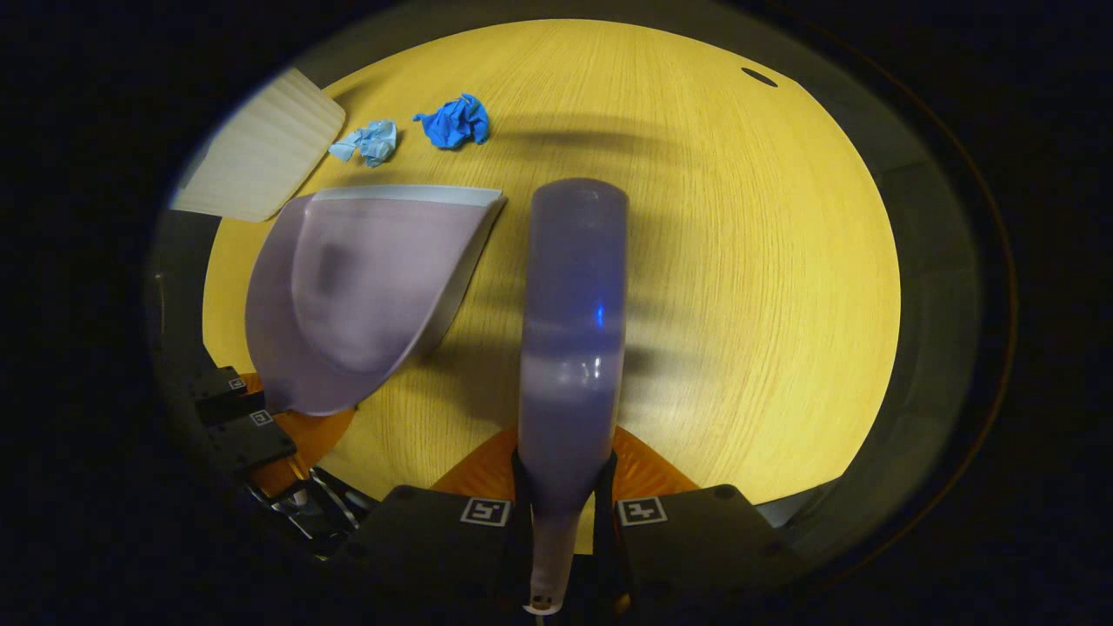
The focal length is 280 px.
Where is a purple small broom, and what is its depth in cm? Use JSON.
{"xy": [574, 313], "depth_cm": 8.6}
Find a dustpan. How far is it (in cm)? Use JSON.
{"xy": [365, 278], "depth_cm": 15.1}
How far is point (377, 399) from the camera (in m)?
0.153
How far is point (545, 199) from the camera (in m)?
0.087
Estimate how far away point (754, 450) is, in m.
0.127
